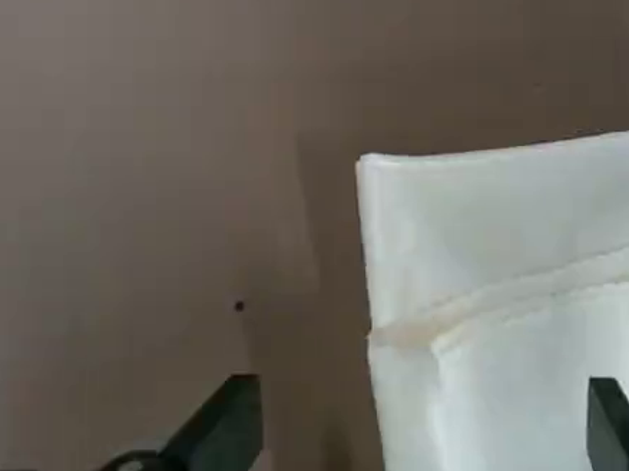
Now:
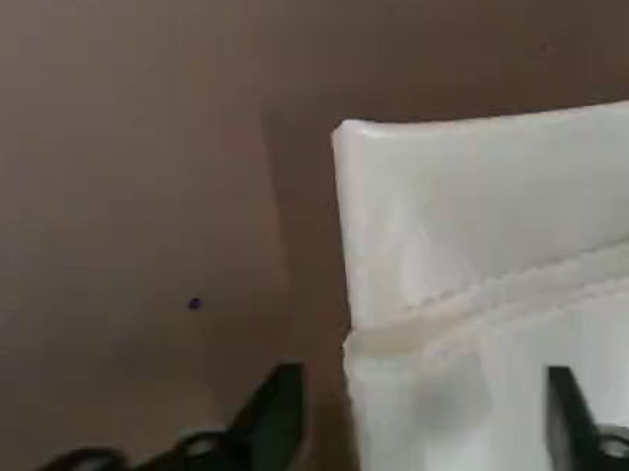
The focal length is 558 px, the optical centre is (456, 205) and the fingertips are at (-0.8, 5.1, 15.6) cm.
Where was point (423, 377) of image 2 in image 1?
[433, 367]
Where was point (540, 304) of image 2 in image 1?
[533, 307]
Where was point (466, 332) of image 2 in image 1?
[471, 329]
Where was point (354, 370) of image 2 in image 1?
[375, 357]
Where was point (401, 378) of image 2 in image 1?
[415, 367]
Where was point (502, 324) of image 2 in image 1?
[503, 322]
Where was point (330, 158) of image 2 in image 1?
[354, 183]
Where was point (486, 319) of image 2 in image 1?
[488, 318]
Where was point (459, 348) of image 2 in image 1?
[464, 342]
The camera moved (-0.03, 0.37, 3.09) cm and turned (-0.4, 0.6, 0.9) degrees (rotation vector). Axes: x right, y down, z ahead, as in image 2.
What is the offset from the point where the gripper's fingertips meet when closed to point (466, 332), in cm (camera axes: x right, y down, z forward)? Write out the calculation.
Same point in image 1: (471, 329)
Lens distortion: small
Without the rotation = (471, 329) rotated by (0.4, -0.6, -0.9) degrees = (467, 325)
Disparity in y = 325 - 332 = -7 px, too small to triangulate
Estimated depth ≈ 17.3 cm
Right of the camera = (x - centre x) · depth / focal length = (466 - 456) · 17.3 / 558 = 0.3 cm
Down from the camera = (y - centre y) · depth / focal length = (332 - 205) · 17.3 / 558 = 3.9 cm
From the fingertips = (right, down, depth) - fingertips = (0.3, 3.9, 17.3) - (-0.8, 5.1, 15.6) = (1.1, -1.2, 1.7) cm
Would closing now pinch that exact spot? no
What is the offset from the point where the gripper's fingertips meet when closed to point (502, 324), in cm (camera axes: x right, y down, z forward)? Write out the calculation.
Same point in image 1: (503, 322)
Lens distortion: small
Without the rotation = (503, 322) rotated by (0.4, -0.6, -0.9) degrees = (499, 317)
Disparity in y = 317 - 324 = -7 px, too small to triangulate
Estimated depth ≈ 17.8 cm
Right of the camera = (x - centre x) · depth / focal length = (502 - 456) · 17.8 / 558 = 1.5 cm
Down from the camera = (y - centre y) · depth / focal length = (324 - 205) · 17.8 / 558 = 3.8 cm
From the fingertips = (right, down, depth) - fingertips = (1.5, 3.8, 17.8) - (-0.8, 5.1, 15.6) = (2.3, -1.3, 2.2) cm
Would closing now pinch that exact spot? no
